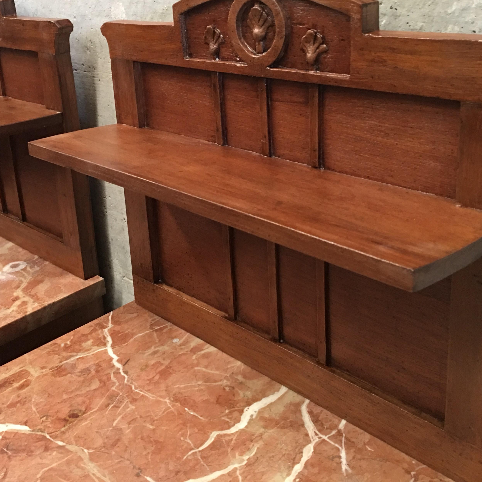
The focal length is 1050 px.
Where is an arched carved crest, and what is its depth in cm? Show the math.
Location: (276, 23)
Edges: (175, 22), (377, 25)
Span in pixels = √((377 - 175)² + (25 - 22)²) = 202 px
Real span ≈ 19.0 cm
Distance = focal length · real span / span in pixels = 1050 · 19.0 / 202 = 98.8 cm
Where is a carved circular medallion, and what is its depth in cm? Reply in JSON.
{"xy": [257, 28], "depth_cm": 101.5}
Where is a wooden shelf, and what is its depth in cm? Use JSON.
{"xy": [288, 202], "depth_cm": 94.3}
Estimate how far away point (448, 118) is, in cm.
91.4
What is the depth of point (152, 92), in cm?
120.3
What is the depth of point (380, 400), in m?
1.039
